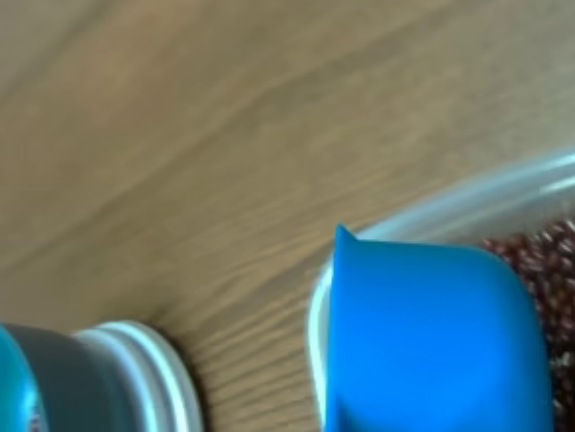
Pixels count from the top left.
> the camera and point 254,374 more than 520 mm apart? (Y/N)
N
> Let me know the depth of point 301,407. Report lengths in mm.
342
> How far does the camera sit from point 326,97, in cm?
35.2
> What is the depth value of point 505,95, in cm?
27.9
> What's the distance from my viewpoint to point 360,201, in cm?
32.9
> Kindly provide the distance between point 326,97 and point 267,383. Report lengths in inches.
6.4
